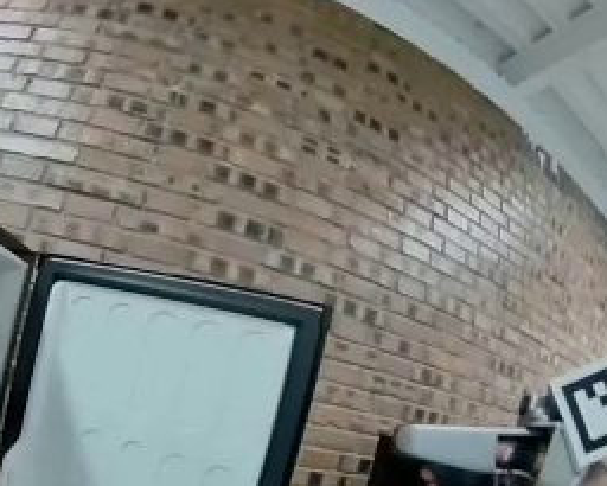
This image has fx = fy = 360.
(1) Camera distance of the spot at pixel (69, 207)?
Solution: Looks like 29.3 in.
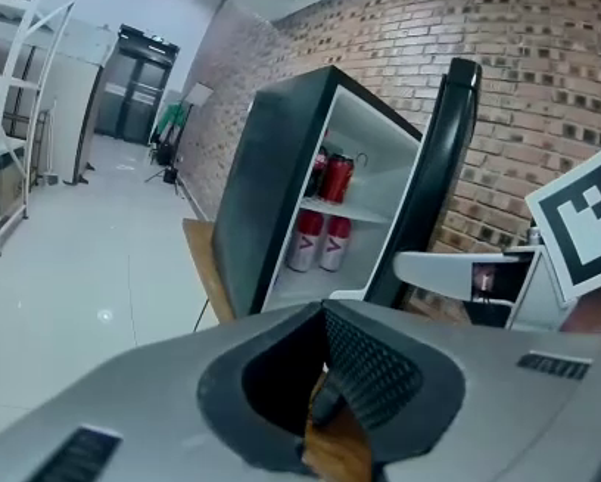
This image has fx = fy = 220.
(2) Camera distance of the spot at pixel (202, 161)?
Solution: Looks like 109.7 in.
